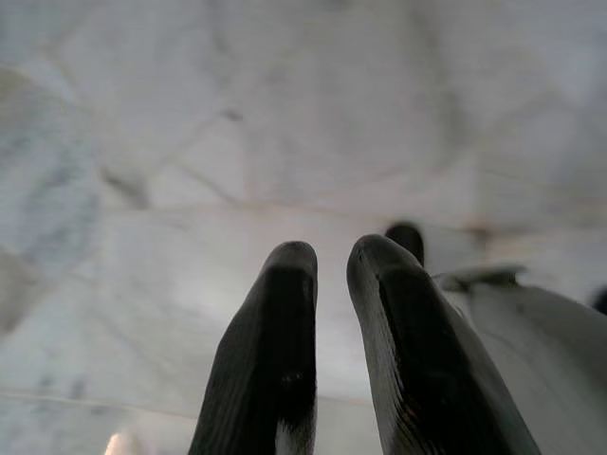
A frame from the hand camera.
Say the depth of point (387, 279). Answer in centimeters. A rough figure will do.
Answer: approximately 7 cm
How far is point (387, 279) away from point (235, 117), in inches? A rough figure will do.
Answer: approximately 27 in
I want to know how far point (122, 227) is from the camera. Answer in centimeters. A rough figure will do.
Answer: approximately 74 cm
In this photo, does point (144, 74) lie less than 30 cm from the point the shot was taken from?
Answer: no
